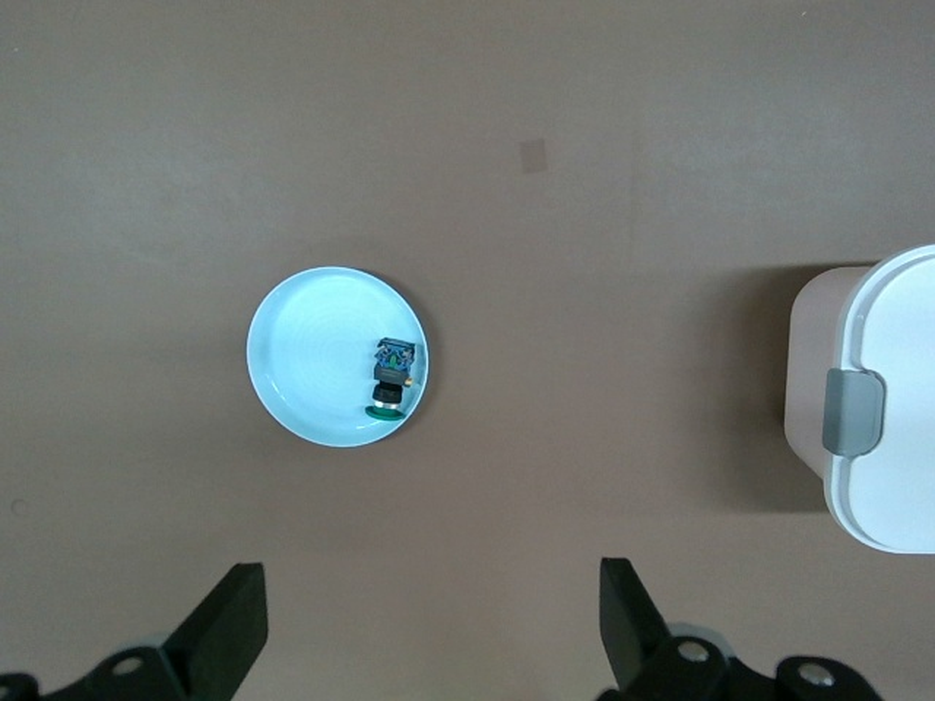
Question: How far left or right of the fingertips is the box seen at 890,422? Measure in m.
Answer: right by 0.32 meters

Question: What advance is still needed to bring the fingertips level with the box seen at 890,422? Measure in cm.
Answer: 25 centimeters

